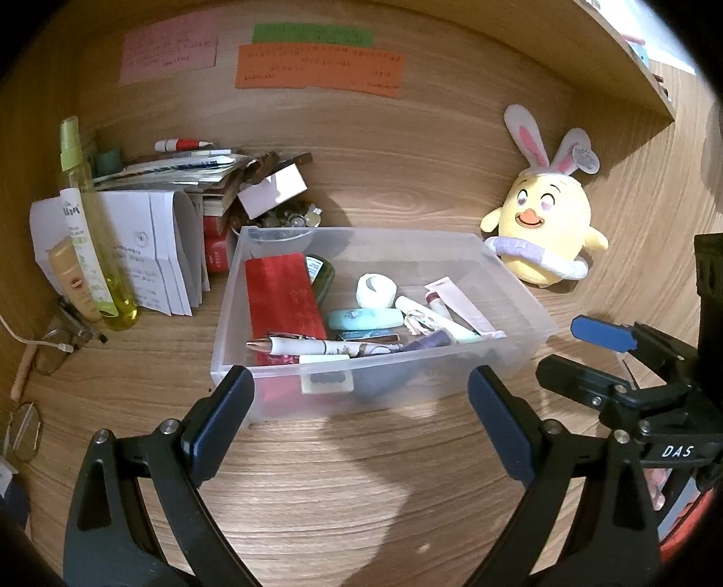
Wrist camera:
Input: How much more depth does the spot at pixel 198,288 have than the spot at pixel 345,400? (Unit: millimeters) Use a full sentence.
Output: In this image, the spot at pixel 198,288 is behind the spot at pixel 345,400 by roughly 79 millimetres.
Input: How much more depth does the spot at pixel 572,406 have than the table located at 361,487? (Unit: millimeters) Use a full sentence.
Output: In this image, the spot at pixel 572,406 is behind the table located at 361,487 by roughly 58 millimetres.
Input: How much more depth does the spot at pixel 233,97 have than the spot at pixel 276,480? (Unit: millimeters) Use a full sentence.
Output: In this image, the spot at pixel 233,97 is behind the spot at pixel 276,480 by roughly 103 millimetres.
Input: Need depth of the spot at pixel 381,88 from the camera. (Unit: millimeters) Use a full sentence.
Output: Relative to the camera, the spot at pixel 381,88 sits at a depth of 283 millimetres.
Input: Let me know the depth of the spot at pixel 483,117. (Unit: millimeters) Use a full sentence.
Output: The distance between the lens and the spot at pixel 483,117 is 323 millimetres.
